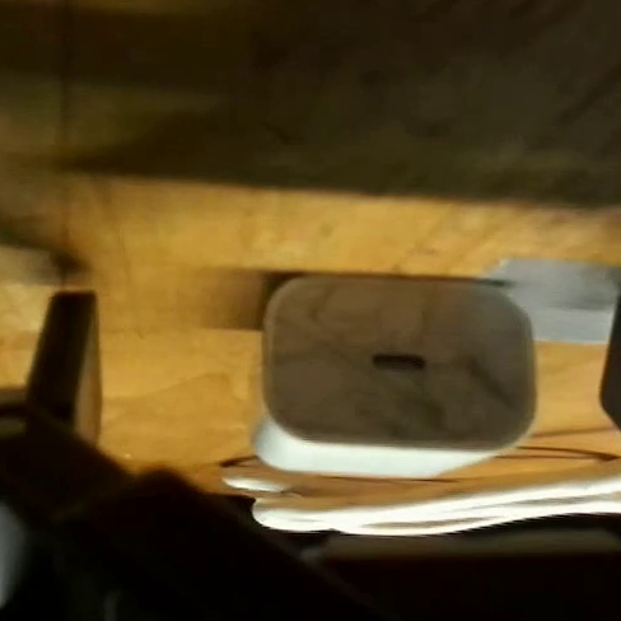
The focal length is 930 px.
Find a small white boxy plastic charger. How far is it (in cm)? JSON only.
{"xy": [397, 383], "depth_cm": 13.7}
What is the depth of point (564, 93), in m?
0.088
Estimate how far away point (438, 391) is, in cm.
13.7
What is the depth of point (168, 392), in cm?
24.9
